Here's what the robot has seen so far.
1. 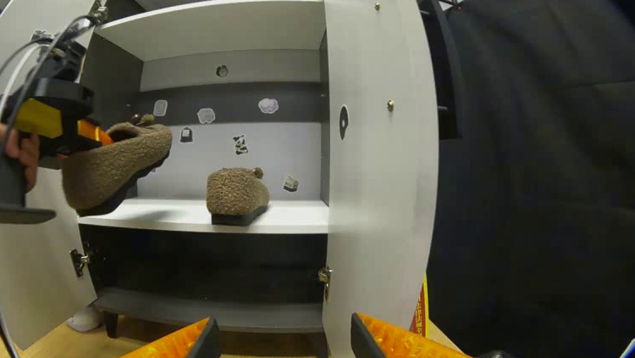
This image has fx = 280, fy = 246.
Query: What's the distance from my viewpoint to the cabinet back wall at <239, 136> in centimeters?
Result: Approximately 67.9 cm
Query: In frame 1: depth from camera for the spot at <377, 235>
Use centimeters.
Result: Approximately 21.1 cm
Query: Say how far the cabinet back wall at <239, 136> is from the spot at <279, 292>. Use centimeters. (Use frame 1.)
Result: Approximately 44.7 cm
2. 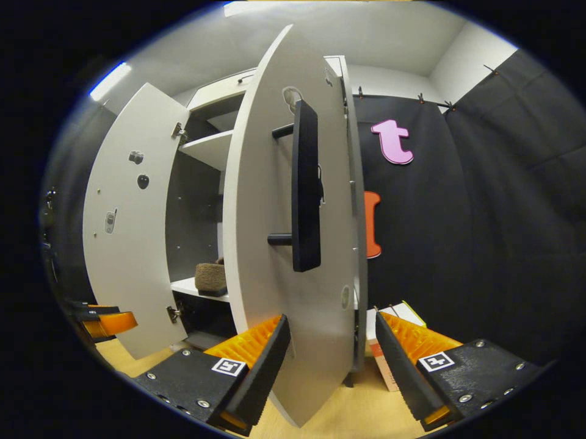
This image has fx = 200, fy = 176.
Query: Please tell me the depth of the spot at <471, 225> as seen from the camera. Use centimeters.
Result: Approximately 60.3 cm
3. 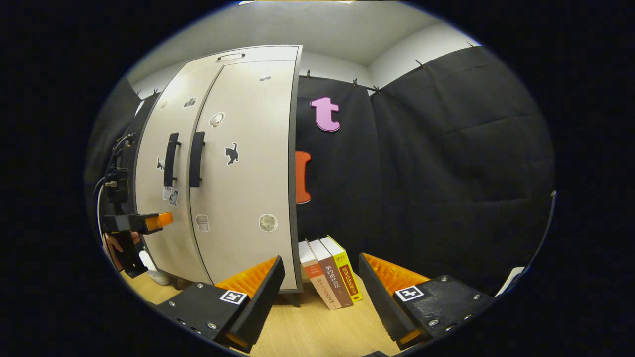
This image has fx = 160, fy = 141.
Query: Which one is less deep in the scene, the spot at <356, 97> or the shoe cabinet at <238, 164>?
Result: The shoe cabinet at <238, 164>
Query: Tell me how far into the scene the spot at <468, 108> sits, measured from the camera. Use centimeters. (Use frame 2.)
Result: Approximately 57.7 cm
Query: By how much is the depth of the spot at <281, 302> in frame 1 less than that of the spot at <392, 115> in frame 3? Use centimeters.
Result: 52.7 cm
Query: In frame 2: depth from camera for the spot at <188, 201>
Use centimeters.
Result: Approximately 60.2 cm
